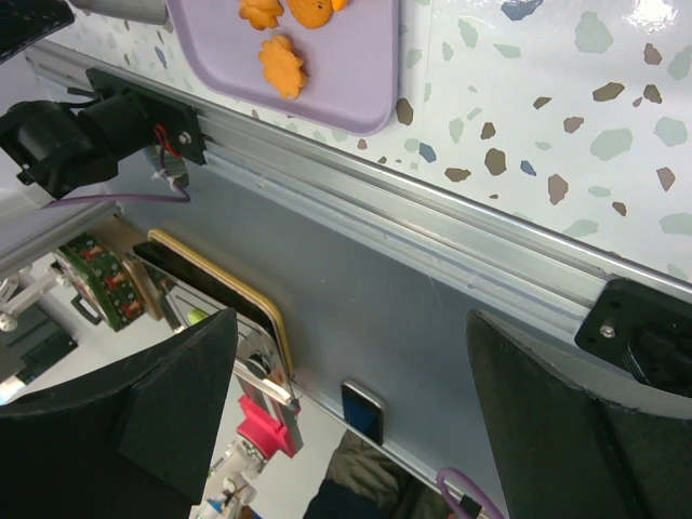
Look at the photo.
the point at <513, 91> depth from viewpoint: 0.236 m.
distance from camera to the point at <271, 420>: 0.987 m.
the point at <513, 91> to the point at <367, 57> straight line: 0.098 m.
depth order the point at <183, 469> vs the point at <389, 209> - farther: The point at <389, 209>.
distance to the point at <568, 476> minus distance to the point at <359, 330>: -0.430 m.
